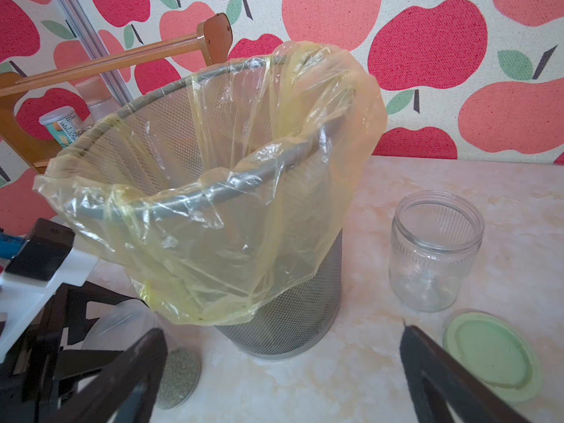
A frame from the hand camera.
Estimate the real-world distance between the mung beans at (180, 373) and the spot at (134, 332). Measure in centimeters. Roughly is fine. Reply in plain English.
Straight-line distance, the mung beans at (180, 373) to the spot at (134, 332): 9 cm.
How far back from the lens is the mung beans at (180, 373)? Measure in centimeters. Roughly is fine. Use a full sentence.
The mung beans at (180, 373) is at a depth of 29 cm.
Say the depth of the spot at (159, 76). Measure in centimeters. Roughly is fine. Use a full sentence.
The spot at (159, 76) lies at roughly 68 cm from the camera.
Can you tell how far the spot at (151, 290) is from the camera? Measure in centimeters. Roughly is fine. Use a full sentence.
The camera sees the spot at (151, 290) at a depth of 17 cm.
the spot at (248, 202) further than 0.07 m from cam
Yes
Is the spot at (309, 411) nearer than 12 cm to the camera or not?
No
